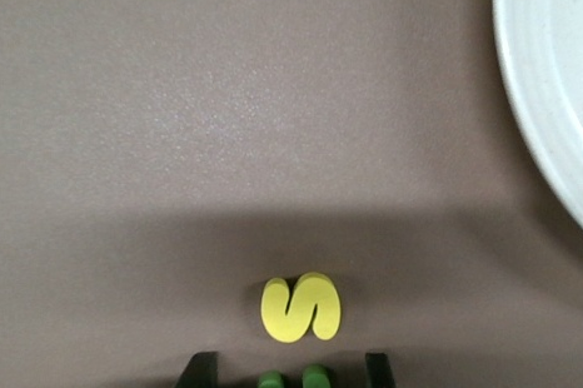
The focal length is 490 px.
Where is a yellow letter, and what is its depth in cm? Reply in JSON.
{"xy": [287, 319], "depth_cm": 14.8}
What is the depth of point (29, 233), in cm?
14.9
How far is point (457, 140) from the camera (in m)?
0.16
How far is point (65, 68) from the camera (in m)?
0.15
